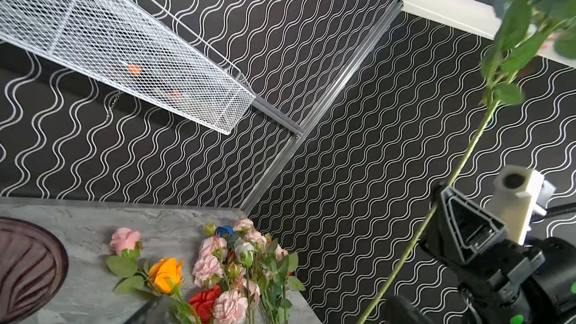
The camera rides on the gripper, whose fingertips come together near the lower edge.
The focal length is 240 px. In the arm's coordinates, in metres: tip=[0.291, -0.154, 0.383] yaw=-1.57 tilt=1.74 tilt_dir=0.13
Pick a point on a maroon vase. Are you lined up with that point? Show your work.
Maroon vase: pixel (5, 258)
Spot straight below the gripper: below the picture
Offset right in the picture ≈ -0.160 m
Offset up in the picture ≈ 0.099 m
Picture right, in the arm's axes = (cos(yaw), sin(yaw)) = (cos(-1.57), sin(-1.57)) = (0.001, -1.000)
Picture up, in the arm's axes = (-sin(yaw), cos(yaw)) = (1.000, 0.001)
Move = offset right · picture right + offset up · picture up = -0.160 · (0.001, -1.000) + 0.099 · (1.000, 0.001) = (0.099, 0.160) m
Target = tip + move = (0.291, -0.154) + (0.099, 0.160) = (0.390, 0.006) m
Length of the move = √(0.099² + 0.160²) = 0.188 m
Lined up (within 0.02 m)? 0.188 ≥ 0.02, so no
